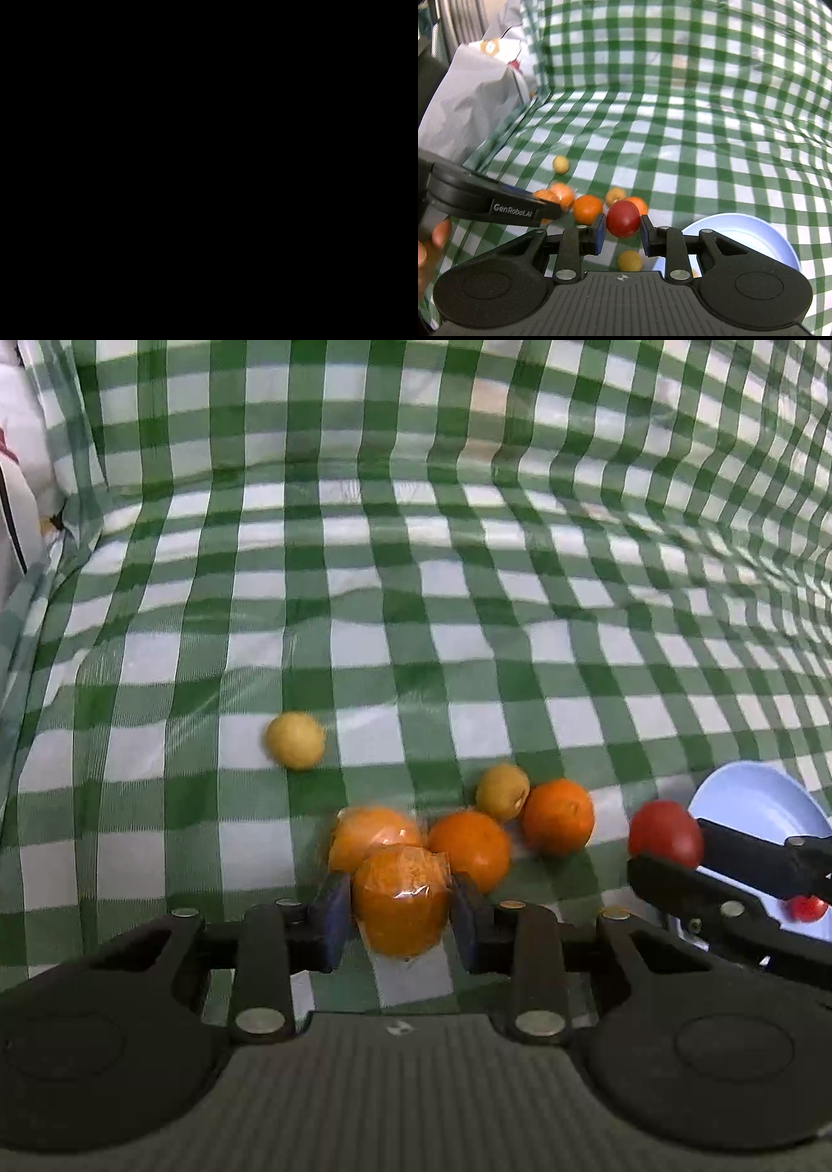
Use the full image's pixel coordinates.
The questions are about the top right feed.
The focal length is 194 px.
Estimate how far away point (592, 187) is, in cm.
27.5
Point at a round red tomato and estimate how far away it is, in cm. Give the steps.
Position in the image: (623, 218)
Edges: (623, 199), (623, 237)
Size in pixels = 237 - 199 = 38 px
True size ≈ 2.9 cm
Distance from the camera = focal length · true size / size in pixels = 194 · 2.9 / 38 = 14.8 cm
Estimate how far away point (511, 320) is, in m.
0.032
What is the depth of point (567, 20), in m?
0.344
